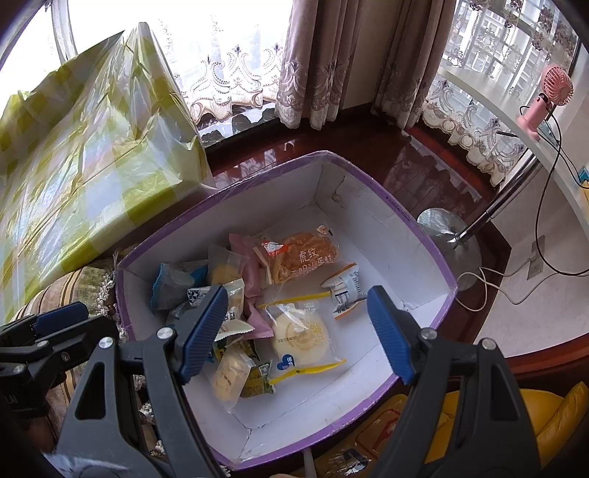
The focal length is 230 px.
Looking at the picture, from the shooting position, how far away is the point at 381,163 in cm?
125.7

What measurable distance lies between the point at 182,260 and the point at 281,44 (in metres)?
1.11

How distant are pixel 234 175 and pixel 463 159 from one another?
4.775 feet

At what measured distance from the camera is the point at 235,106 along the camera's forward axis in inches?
41.55

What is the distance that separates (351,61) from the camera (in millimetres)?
922

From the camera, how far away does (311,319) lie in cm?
25.2

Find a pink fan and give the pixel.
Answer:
(549, 99)

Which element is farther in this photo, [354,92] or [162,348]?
[354,92]

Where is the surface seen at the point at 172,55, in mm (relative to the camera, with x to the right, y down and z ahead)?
(-498, -688, 591)

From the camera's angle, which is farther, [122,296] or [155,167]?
[155,167]

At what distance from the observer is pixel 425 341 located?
0.219ft

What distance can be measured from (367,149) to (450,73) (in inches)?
40.91

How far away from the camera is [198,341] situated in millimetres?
75

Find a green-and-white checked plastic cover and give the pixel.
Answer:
(85, 172)

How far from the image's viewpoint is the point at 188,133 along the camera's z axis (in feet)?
0.77

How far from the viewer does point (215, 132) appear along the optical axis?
1.06 m

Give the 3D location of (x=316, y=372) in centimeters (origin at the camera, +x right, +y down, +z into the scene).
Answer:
(2.2, 17.1, 23.2)

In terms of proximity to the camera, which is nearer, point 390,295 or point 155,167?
point 155,167

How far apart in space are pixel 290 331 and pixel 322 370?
0.07 metres
